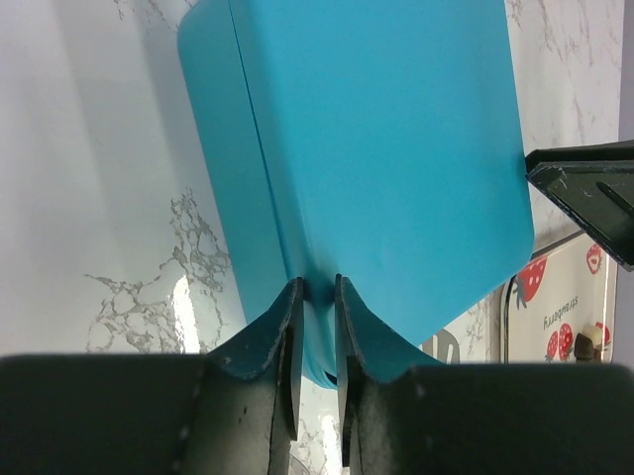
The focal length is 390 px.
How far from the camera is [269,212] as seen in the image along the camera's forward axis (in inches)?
6.02

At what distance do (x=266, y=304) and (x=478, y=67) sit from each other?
168 mm

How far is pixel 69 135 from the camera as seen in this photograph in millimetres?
151

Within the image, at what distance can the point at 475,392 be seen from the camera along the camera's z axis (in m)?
0.03

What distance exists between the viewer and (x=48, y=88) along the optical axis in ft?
0.48

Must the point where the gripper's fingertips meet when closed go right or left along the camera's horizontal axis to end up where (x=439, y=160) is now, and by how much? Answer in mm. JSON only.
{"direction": "right", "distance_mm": 59}

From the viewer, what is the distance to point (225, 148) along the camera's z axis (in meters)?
0.17

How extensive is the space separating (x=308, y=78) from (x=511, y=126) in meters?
0.15

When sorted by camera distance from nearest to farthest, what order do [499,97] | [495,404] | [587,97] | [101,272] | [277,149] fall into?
[495,404], [277,149], [101,272], [499,97], [587,97]

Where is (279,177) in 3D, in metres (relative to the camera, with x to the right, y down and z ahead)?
(-0.016, -0.022, 0.143)

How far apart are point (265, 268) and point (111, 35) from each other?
0.12 m

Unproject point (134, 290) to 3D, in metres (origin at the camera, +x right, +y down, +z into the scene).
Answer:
(-0.083, 0.023, 0.171)

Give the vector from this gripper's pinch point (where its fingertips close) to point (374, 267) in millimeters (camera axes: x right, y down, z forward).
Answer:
(24, -6, 14)

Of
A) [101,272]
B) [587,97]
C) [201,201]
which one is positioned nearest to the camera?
[101,272]

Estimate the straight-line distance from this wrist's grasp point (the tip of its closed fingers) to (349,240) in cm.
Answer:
2.2

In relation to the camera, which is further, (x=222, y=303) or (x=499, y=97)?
(x=499, y=97)

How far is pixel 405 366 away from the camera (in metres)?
0.07

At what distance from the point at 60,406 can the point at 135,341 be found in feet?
0.52

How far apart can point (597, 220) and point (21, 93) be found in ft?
0.96

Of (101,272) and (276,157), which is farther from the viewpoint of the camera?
(101,272)

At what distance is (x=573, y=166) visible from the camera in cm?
22.2

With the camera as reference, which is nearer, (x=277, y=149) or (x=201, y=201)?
(x=277, y=149)

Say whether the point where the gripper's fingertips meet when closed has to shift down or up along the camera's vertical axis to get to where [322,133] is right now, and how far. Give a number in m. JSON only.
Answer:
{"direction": "up", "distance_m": 0.058}

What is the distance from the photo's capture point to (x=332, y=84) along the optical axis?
0.15 meters

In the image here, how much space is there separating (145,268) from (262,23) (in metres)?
0.11

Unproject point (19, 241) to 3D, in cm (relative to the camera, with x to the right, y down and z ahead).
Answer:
(-11.4, 0.1, 14.4)

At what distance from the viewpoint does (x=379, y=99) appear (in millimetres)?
163
